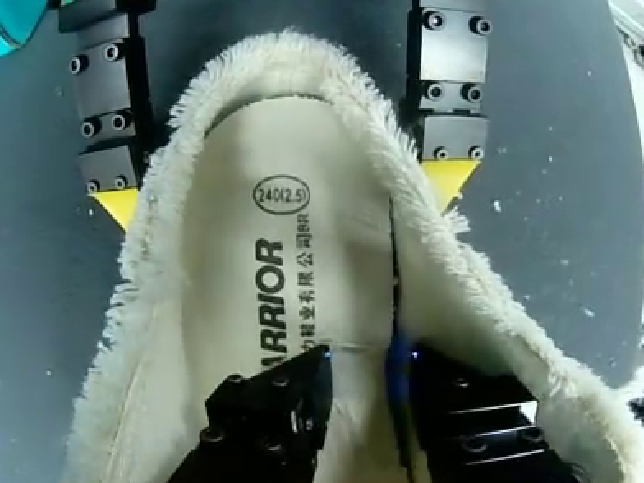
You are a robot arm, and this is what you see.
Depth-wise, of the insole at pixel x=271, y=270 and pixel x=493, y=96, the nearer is the insole at pixel x=271, y=270.
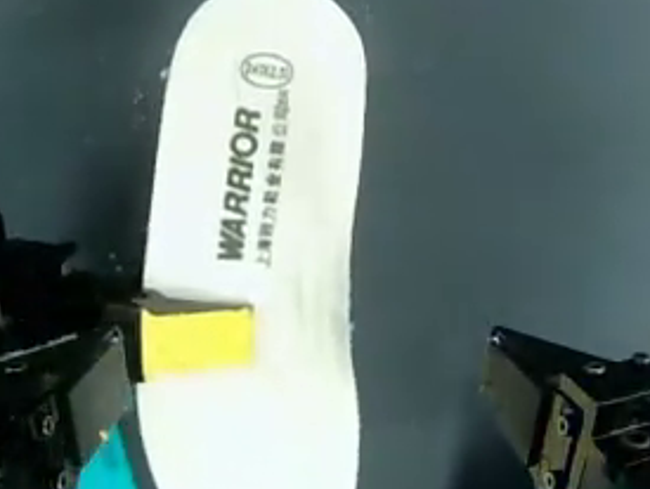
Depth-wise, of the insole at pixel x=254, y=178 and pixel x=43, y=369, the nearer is pixel x=43, y=369.
